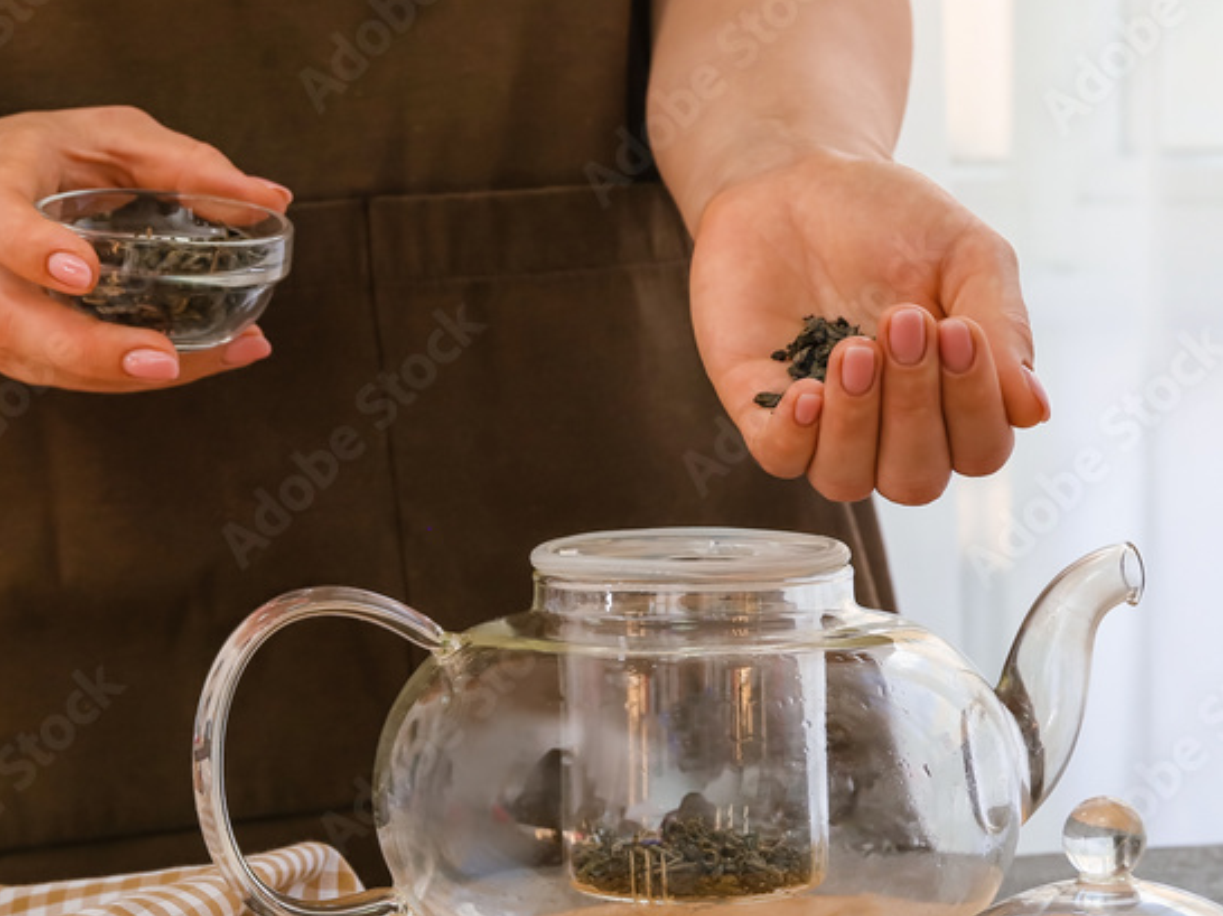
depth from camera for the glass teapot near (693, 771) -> approximately 797 mm
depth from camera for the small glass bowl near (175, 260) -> approximately 995 mm
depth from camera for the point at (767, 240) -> approximately 984 mm
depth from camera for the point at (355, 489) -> approximately 1125 mm
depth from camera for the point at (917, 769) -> approximately 810 mm
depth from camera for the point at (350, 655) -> approximately 1118 mm
